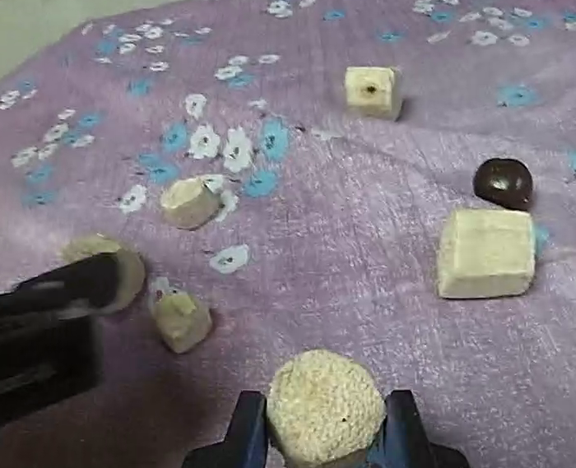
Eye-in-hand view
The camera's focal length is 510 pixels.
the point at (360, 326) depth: 182 mm
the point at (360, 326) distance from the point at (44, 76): 512 mm
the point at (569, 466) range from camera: 124 mm
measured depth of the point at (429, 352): 167 mm
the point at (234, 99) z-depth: 355 mm
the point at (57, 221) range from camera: 271 mm
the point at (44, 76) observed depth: 523 mm
